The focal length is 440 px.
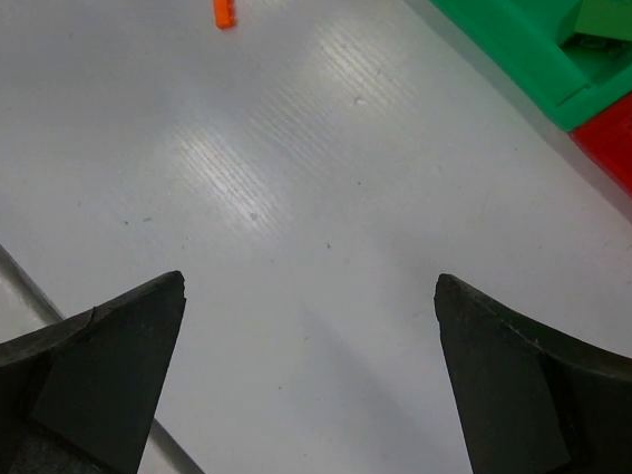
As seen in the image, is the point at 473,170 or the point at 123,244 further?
the point at 123,244

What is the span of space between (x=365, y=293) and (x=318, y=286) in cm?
3.3

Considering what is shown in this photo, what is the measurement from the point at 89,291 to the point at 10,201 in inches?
3.86

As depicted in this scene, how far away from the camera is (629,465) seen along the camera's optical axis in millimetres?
58

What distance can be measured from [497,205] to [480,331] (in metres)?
0.197

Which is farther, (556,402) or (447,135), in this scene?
(447,135)

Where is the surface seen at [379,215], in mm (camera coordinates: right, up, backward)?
(43, 14, -295)

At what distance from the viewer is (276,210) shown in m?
0.308

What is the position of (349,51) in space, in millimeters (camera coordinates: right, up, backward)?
(22, 123, -288)

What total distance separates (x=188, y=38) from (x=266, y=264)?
6.69 inches

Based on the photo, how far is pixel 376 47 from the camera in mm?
284

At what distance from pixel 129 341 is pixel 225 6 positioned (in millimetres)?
259

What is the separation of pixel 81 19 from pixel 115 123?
0.081m

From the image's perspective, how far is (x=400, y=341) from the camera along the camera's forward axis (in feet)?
0.989

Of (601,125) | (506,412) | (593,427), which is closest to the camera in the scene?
(593,427)

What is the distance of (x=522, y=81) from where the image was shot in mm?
240

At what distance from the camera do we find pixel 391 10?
28.0cm

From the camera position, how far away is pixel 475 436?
110 mm

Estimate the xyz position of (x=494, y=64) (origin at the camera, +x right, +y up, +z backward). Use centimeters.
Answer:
(11.3, 10.9, -27.2)

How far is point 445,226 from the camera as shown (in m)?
0.288

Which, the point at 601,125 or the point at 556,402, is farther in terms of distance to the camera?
the point at 601,125

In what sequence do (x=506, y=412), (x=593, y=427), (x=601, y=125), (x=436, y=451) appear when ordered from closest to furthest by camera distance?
1. (x=593, y=427)
2. (x=506, y=412)
3. (x=601, y=125)
4. (x=436, y=451)

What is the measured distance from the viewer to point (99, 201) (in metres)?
0.334
